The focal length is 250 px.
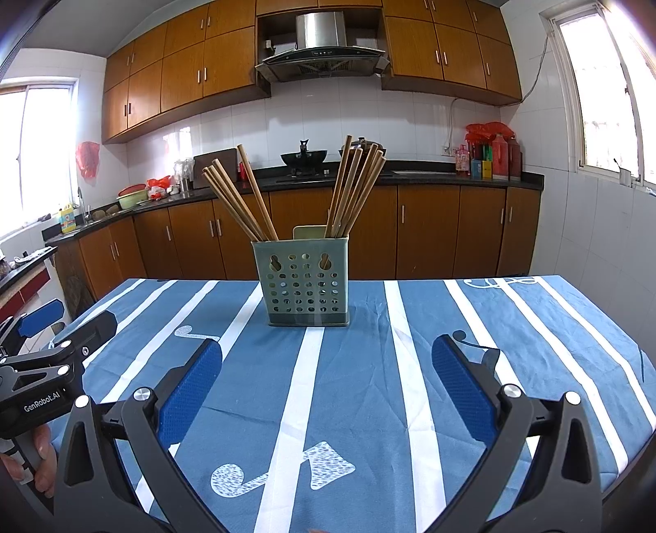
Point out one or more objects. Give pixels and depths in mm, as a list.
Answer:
- pale green perforated utensil holder (305, 283): 358 mm
- blue striped tablecloth (369, 389): 265 mm

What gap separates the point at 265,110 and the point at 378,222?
1.29 meters

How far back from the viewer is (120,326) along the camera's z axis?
37.0 cm

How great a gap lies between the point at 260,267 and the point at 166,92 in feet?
6.56

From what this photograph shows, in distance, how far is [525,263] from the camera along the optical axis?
1523mm

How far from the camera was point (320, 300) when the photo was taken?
0.37 metres

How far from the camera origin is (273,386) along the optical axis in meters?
0.28

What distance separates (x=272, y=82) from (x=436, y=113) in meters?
1.34

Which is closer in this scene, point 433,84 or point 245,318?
point 245,318

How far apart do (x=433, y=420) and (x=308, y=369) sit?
0.16 m

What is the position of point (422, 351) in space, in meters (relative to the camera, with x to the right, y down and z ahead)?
(0.128, 0.116, 0.315)

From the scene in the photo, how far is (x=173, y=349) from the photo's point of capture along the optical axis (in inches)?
12.97

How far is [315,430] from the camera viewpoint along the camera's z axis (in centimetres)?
21.7

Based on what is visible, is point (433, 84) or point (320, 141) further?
point (320, 141)

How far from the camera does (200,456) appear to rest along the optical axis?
0.573 feet

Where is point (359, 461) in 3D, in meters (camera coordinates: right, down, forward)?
(0.029, 0.179, 0.180)

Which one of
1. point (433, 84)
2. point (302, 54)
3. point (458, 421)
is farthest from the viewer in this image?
point (433, 84)

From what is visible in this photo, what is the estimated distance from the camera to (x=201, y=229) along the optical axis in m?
1.51
